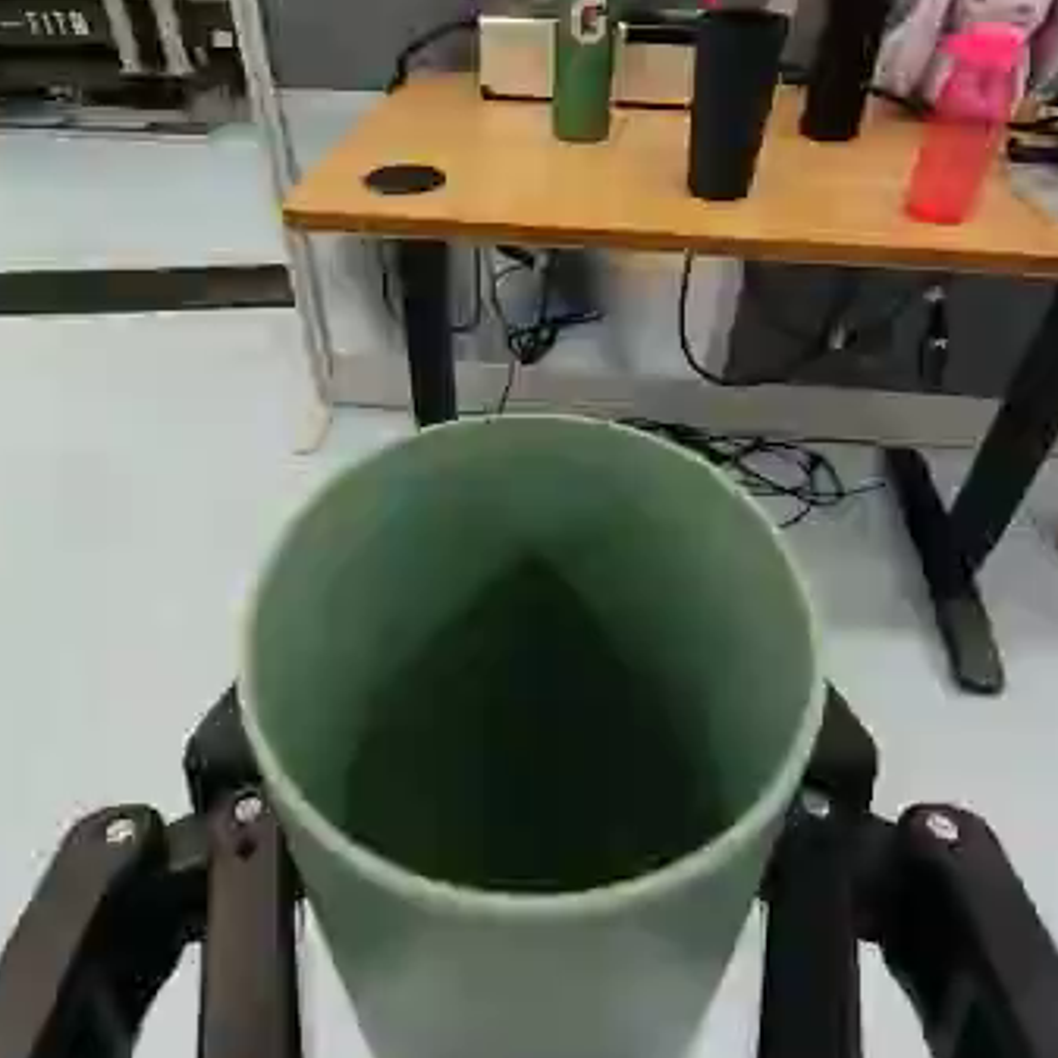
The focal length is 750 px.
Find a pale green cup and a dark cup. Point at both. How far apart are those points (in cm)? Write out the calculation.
Pale green cup: at (532, 692), depth ≈ 15.8 cm
Dark cup: at (742, 42), depth ≈ 69.4 cm
Difference in the image plane ≈ 49.1 cm
Depth difference = 69.4 - 15.8 = 53.6 cm
Straight-line distance = sqrt(difference in the image plane^2 + depth difference^2) = sqrt(49.1^2 + 53.6^2) = 72.7 cm
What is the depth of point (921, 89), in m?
1.009
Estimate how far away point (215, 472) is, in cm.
145.1
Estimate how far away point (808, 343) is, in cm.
144.0
